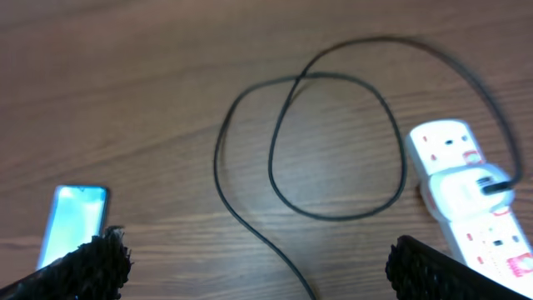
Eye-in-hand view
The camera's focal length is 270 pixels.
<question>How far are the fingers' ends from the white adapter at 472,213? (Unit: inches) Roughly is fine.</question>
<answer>10 inches</answer>
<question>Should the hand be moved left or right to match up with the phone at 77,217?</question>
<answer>Left</answer>
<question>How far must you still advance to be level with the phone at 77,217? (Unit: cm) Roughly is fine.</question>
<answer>21 centimetres</answer>
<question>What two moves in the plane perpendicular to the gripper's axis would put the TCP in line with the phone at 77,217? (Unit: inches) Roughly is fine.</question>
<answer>Left 10 inches, then down 6 inches</answer>
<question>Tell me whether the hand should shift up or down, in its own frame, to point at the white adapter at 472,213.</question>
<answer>Down</answer>
